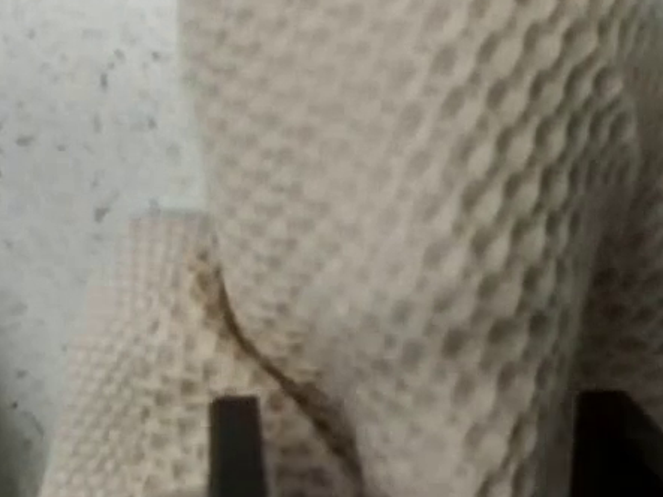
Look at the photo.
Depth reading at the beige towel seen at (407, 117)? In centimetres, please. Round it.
around 15 cm
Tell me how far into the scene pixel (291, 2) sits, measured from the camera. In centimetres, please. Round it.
around 15 cm
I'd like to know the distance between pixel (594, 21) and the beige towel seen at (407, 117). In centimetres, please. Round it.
around 3 cm
